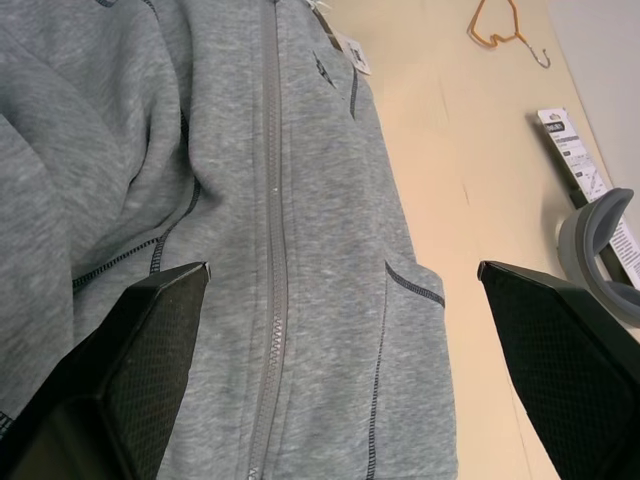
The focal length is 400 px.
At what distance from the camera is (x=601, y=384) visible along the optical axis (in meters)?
0.060

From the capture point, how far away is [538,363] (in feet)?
0.253

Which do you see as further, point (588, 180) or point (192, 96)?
point (588, 180)

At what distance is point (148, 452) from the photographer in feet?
0.222

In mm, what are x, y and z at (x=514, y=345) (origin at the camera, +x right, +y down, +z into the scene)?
(44, 24, 87)

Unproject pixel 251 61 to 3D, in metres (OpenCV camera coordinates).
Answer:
(-0.044, -0.121, 0.273)

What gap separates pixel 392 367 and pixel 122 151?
0.713 ft

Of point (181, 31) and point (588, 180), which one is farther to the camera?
point (588, 180)

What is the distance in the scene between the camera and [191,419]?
0.675 feet

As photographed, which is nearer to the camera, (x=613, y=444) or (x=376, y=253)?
(x=613, y=444)

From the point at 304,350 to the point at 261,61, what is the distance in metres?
0.196

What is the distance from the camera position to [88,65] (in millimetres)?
249

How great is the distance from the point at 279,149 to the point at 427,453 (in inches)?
8.93

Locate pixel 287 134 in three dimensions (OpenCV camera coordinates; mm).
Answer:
(-19, -72, 279)

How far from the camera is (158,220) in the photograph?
23.4 cm

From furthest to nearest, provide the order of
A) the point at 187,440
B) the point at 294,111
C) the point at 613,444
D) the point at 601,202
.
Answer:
the point at 601,202 → the point at 294,111 → the point at 187,440 → the point at 613,444

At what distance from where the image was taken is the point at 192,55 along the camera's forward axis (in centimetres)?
25.6

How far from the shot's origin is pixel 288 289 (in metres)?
0.241

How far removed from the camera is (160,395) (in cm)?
7.3

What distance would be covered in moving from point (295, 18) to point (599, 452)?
313 millimetres

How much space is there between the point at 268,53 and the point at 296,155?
75mm

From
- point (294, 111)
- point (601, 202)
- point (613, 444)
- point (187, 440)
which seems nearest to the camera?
point (613, 444)

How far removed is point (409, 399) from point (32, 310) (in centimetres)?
22.5
